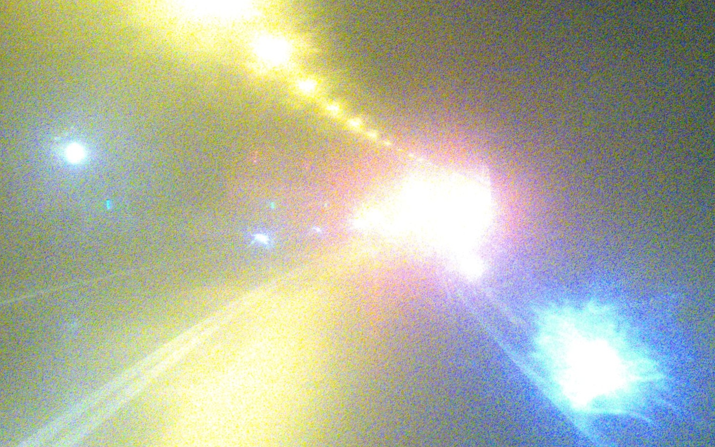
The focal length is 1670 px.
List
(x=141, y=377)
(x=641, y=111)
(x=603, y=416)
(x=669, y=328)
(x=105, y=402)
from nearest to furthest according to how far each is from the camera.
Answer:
(x=603, y=416) < (x=105, y=402) < (x=141, y=377) < (x=669, y=328) < (x=641, y=111)

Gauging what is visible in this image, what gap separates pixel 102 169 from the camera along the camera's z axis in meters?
45.3

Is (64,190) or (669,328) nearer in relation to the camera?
(669,328)

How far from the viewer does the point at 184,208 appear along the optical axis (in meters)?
62.9

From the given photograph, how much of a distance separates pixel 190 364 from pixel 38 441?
5398mm

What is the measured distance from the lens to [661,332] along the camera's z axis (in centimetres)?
1761

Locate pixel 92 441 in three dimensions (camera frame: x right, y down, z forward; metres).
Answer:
(-1.67, 1.36, 10.52)

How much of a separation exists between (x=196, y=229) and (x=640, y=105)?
43280mm

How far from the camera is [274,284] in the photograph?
1197 inches

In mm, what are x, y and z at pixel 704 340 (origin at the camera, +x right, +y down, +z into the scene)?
(3303, 1102, 15969)

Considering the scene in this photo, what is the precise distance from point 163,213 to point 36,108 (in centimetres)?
1709

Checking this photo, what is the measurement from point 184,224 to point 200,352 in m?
46.0

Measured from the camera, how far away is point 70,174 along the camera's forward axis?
4501 centimetres

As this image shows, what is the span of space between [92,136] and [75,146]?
0.53 metres

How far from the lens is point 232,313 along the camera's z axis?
23115 mm

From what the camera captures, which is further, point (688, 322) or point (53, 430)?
point (688, 322)

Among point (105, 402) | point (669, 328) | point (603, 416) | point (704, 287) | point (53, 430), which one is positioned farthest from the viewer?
point (669, 328)

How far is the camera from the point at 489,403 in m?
12.9

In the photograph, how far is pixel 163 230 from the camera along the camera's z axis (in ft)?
202

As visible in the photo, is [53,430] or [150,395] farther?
[150,395]

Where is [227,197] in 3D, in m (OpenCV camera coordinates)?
(-5.12, -1.04, 66.35)

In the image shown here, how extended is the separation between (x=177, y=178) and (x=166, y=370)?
51801 mm

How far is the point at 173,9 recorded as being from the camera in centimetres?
3077
